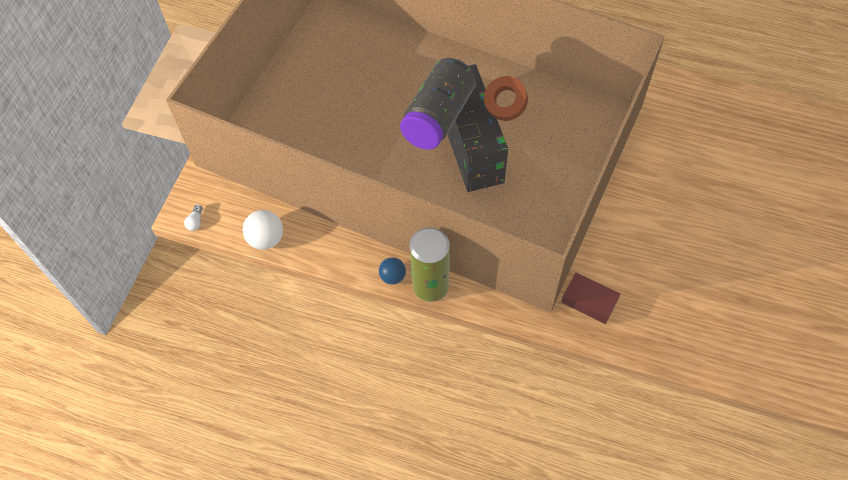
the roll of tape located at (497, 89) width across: 0.06 m.
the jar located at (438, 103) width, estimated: 0.06 m.
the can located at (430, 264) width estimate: 0.05 m.
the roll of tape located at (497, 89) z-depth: 1.30 m.
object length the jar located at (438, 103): 0.14 m.
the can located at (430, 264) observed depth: 1.18 m.
